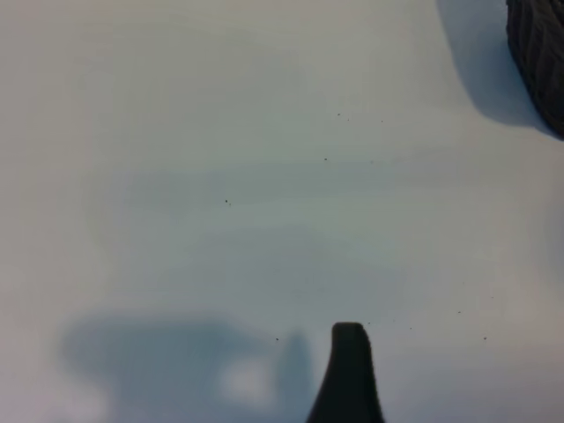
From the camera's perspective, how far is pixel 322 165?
0.415 m

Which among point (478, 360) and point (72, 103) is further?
point (72, 103)

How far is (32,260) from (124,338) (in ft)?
0.349

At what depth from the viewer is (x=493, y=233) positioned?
38.2 cm

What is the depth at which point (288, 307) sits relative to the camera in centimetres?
35.2

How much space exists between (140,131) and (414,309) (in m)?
0.293

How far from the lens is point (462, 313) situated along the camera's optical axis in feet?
1.149

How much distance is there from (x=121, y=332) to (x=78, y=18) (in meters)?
0.365

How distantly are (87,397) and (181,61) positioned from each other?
32.6 cm

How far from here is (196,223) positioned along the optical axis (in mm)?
388

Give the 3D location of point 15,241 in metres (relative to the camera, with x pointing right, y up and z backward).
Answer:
(-0.226, -0.034, -0.382)

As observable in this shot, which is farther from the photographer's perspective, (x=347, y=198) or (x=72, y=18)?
(x=72, y=18)

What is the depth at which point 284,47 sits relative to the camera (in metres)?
0.490

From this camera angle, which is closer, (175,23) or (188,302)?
(188,302)

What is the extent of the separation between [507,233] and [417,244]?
76 millimetres

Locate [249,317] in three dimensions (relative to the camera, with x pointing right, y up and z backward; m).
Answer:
(-0.029, -0.090, -0.349)

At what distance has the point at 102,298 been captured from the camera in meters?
0.358

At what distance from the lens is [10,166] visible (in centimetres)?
41.8

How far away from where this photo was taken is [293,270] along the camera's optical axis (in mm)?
367

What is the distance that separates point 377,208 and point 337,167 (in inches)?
2.06

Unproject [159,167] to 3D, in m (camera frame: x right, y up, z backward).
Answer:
(-0.116, 0.029, -0.415)
